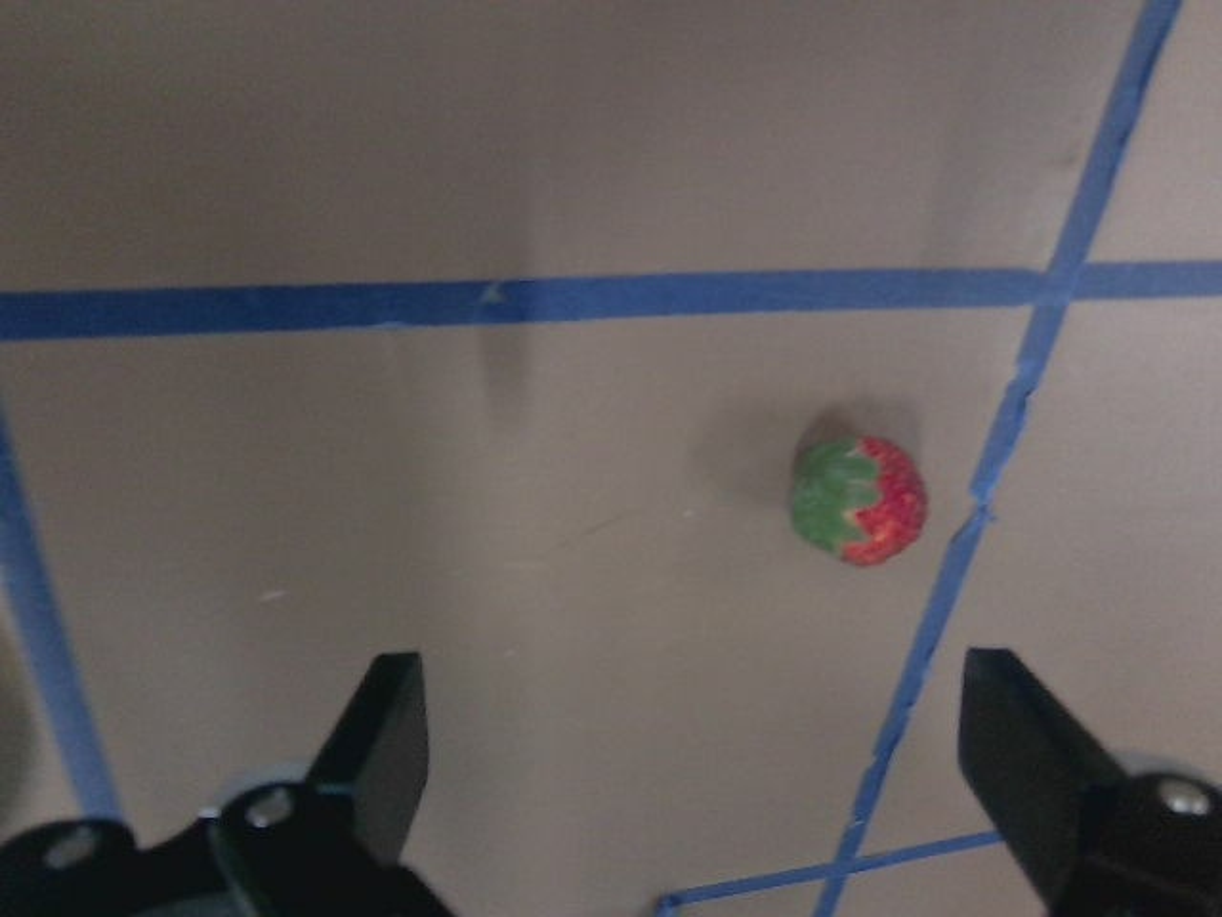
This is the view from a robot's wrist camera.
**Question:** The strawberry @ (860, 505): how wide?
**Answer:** Probably around 0.03 meters.

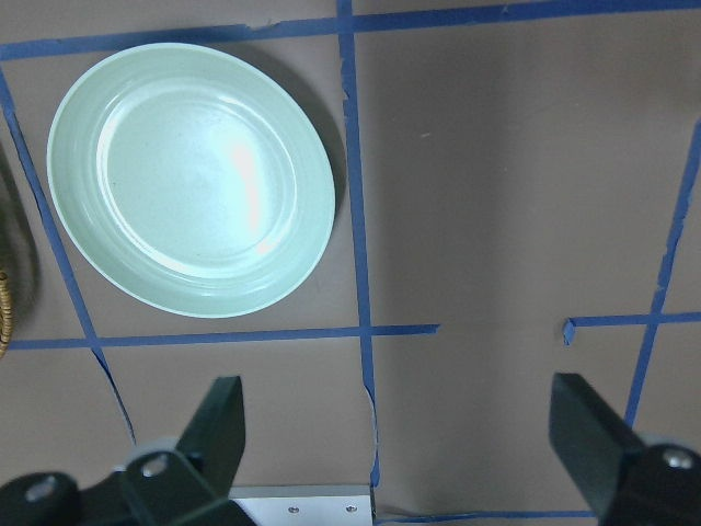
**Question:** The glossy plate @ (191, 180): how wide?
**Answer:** Probably around 0.19 meters.

